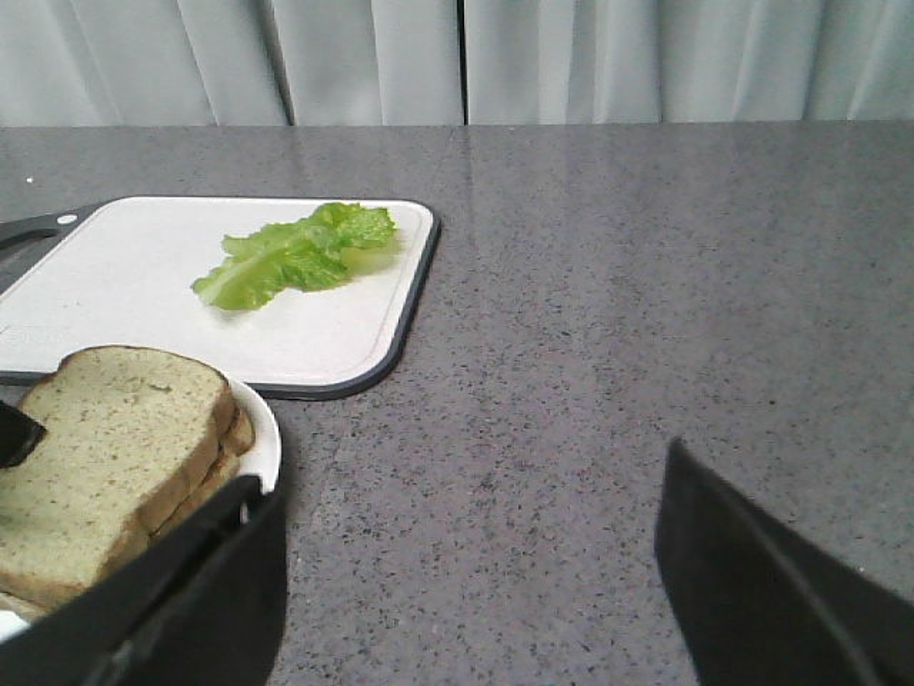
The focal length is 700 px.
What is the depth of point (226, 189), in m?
0.66
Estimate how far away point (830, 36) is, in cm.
65.8
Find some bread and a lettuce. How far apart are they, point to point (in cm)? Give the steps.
Bread: pixel (137, 420), depth ≈ 35.5 cm
Lettuce: pixel (300, 253), depth ≈ 51.5 cm
Offset across the image ≈ 11.1 cm
Depth offset = 51.5 - 35.5 = 16.0 cm
Total distance = √(offset across the image² + depth offset²) = √(11.1² + 16.0²) = 19.5 cm
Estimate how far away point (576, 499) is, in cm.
35.1
